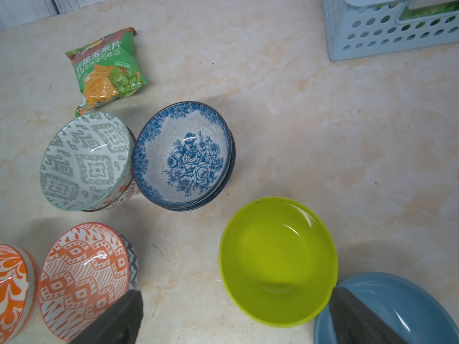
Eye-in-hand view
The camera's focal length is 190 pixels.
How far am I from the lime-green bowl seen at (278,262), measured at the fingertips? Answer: I estimate 5.6 in.
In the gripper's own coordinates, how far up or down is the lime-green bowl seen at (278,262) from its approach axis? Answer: The gripper should go 3.5 in down.
